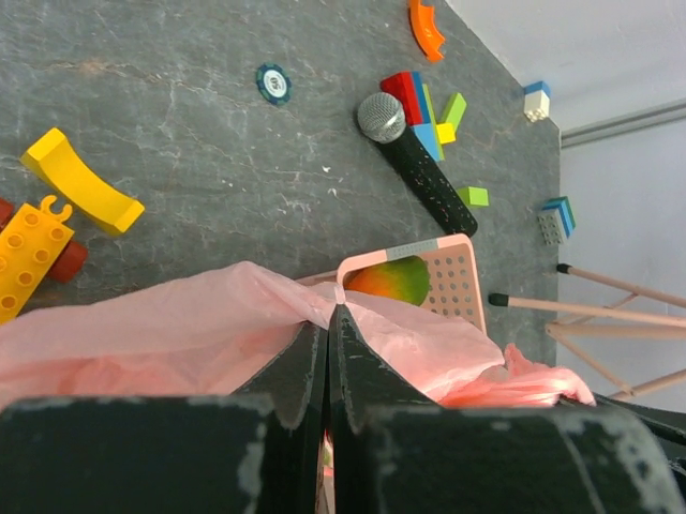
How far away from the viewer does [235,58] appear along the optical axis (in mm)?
420

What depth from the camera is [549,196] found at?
0.893 m

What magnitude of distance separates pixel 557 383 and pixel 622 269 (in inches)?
27.28

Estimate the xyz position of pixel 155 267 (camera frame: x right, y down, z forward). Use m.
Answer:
(-0.143, 0.008, 0.353)

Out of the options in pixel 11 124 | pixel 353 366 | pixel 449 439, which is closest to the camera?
pixel 449 439

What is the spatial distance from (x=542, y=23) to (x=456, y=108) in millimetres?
220

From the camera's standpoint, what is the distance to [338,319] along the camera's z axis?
0.126m

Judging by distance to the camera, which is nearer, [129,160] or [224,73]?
[129,160]

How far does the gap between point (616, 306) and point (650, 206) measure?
22.5 cm

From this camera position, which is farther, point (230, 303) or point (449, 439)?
point (230, 303)

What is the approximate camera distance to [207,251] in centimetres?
38.4

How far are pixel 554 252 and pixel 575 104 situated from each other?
288 mm

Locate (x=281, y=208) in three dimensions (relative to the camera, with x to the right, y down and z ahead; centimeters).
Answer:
(-5.9, -4.6, 44.2)

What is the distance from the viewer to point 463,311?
52.8 cm

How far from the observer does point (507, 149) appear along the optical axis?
784mm

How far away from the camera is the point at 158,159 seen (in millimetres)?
361

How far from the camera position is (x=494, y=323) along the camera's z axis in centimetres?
70.1
